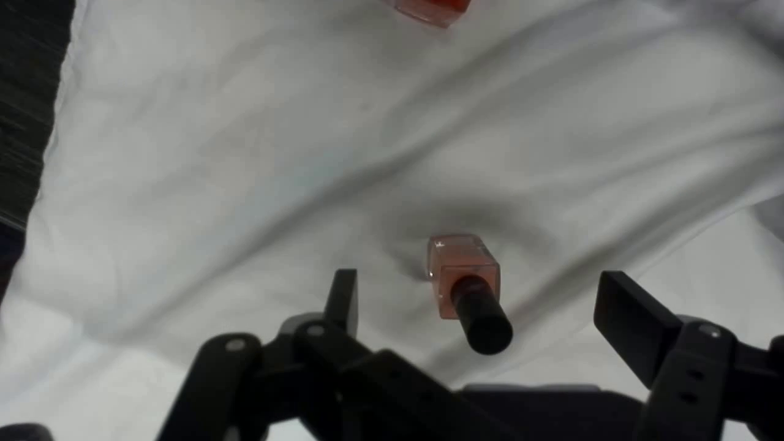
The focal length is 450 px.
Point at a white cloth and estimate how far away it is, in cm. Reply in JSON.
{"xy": [292, 133], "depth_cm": 21.5}
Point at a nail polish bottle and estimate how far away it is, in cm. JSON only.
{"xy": [463, 268], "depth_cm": 19.3}
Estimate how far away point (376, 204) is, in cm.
22.5
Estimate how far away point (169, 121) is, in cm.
21.1
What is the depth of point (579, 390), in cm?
9.6
